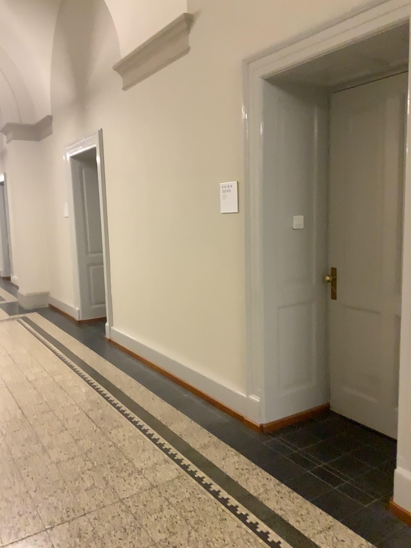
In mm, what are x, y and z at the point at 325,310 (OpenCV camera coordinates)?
(895, 314, 3381)

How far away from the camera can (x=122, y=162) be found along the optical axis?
4895 millimetres

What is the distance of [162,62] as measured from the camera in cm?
398

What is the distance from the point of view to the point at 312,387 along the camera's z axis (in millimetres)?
3410

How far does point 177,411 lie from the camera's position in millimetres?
3533

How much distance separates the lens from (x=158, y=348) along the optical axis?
4.48 meters

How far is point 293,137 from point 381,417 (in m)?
1.99

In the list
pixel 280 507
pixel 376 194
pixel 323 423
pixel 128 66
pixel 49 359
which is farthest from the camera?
pixel 49 359

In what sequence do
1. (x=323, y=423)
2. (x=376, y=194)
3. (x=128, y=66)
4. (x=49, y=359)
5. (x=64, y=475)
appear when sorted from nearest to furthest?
(x=64, y=475)
(x=376, y=194)
(x=323, y=423)
(x=128, y=66)
(x=49, y=359)

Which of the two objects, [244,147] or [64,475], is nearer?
[64,475]

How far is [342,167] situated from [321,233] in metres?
0.48

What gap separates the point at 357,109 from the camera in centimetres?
301

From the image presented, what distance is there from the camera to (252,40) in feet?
9.63

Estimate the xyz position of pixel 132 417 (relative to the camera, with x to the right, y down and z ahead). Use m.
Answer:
(-0.54, 1.13, 3.45)

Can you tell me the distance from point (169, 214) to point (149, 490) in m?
2.31

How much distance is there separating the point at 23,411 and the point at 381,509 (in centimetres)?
268

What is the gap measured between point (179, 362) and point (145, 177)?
1.79 meters

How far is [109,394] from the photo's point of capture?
3906mm

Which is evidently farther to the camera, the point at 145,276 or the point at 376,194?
the point at 145,276

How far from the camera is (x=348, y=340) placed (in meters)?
3.29

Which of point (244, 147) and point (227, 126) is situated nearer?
point (244, 147)

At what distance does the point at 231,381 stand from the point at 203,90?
2.23 m

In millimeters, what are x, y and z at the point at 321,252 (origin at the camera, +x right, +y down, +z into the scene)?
(847, -112, 3318)
